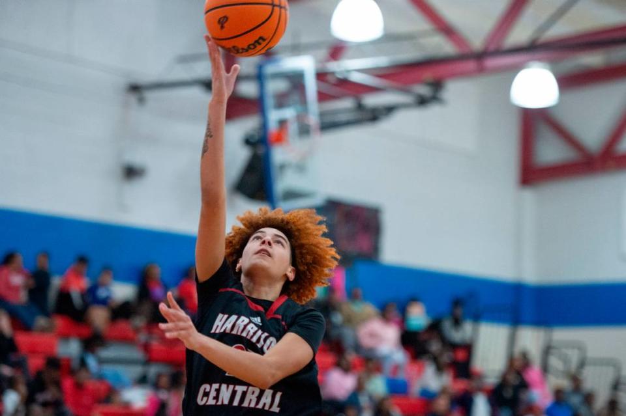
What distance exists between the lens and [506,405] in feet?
50.0

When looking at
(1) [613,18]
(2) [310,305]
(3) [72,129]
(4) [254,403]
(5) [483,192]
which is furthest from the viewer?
(5) [483,192]

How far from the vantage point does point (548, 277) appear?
2069 cm

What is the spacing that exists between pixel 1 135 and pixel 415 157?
28.6ft

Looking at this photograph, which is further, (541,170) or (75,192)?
(541,170)

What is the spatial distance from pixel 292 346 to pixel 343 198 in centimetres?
1374

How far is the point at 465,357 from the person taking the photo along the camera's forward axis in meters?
16.7

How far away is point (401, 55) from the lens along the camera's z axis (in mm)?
17484

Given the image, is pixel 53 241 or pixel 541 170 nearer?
pixel 53 241

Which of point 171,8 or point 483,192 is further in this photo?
point 483,192

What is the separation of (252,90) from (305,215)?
11556 millimetres

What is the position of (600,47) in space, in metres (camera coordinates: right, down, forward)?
(3.86, -2.16, 12.21)

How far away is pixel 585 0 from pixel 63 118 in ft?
30.0

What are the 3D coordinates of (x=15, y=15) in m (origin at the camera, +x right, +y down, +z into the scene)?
(-4.17, -2.70, 12.75)

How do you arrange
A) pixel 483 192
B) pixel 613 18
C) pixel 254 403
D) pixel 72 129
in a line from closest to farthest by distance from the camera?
pixel 254 403 < pixel 72 129 < pixel 613 18 < pixel 483 192

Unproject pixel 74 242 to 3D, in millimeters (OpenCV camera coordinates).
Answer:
(-3475, 502, 13227)

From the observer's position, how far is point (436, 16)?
565 inches

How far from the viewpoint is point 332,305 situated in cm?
1457

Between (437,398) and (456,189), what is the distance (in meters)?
6.78

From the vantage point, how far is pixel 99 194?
13.6 metres

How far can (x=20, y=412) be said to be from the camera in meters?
9.29

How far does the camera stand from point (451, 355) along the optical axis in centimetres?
1648

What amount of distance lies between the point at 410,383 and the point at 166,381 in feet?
16.7
